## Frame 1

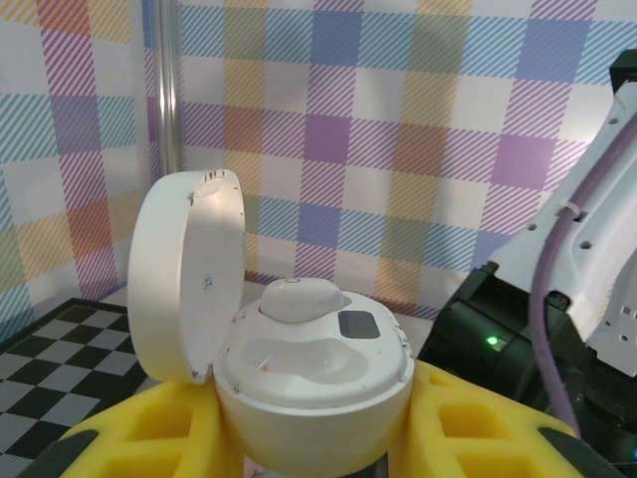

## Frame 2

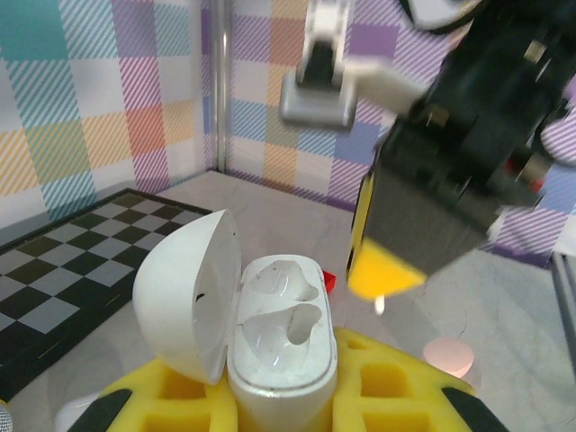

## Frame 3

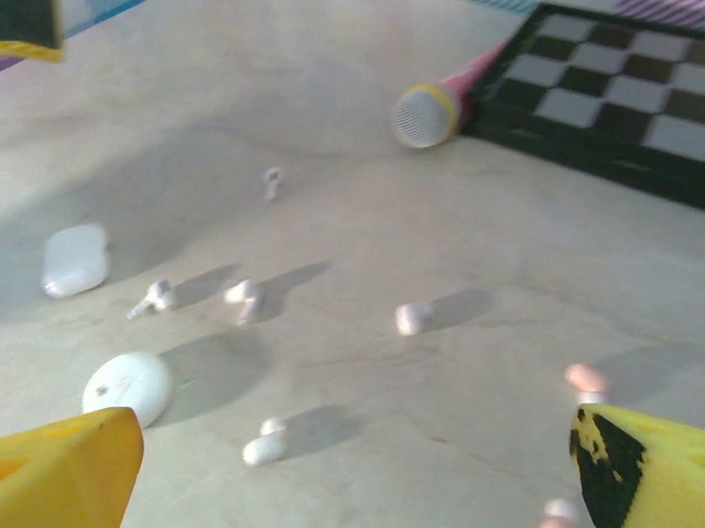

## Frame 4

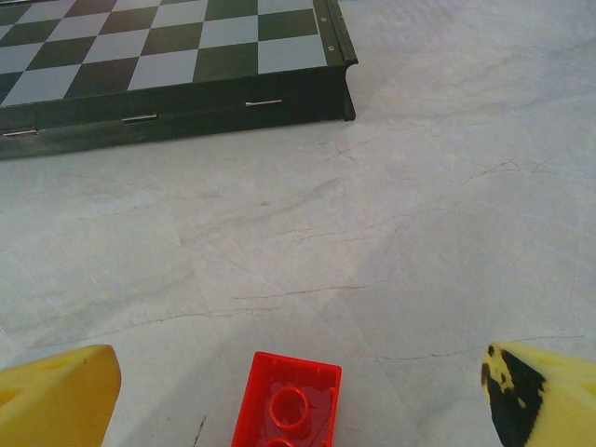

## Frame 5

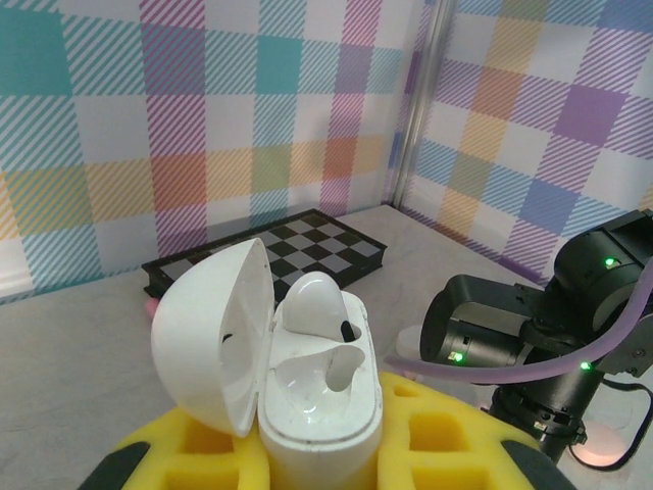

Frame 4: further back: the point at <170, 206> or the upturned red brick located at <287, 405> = The point at <170, 206>.
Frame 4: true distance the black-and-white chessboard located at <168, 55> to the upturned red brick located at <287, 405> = 22.2 cm.
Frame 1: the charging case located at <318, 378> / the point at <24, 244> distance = 65.6 cm.
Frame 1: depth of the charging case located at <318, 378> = 6.6 cm.
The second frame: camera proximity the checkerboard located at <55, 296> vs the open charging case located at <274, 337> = The open charging case.
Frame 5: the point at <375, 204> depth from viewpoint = 101.2 cm.
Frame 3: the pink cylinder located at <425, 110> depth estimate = 35.2 cm.
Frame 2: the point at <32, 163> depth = 52.3 cm.
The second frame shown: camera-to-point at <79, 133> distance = 57.5 cm.
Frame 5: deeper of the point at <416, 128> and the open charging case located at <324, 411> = The point at <416, 128>.
